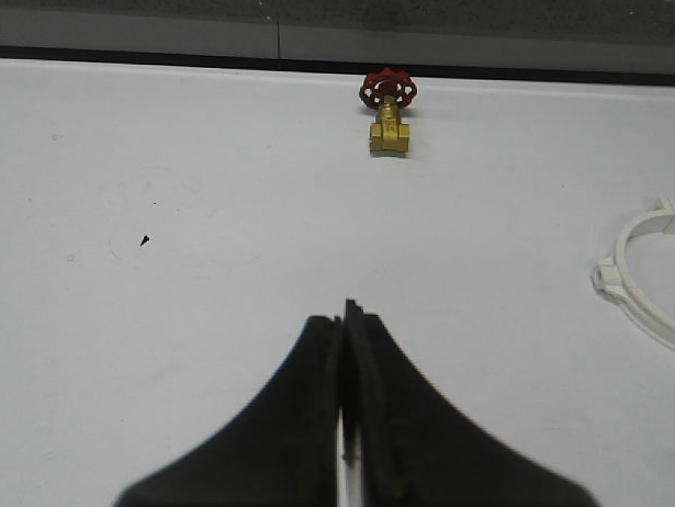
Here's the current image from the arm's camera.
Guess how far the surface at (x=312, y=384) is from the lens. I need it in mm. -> Approximately 91 millimeters.
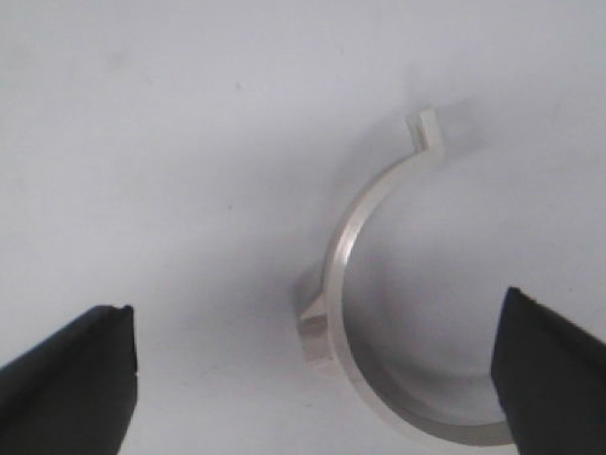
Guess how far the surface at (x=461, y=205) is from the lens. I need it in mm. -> Approximately 234 millimeters.
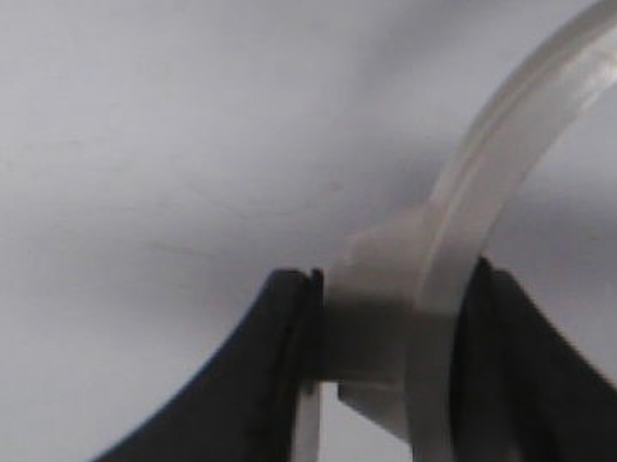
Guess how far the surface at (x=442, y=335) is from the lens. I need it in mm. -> Approximately 117 millimeters.
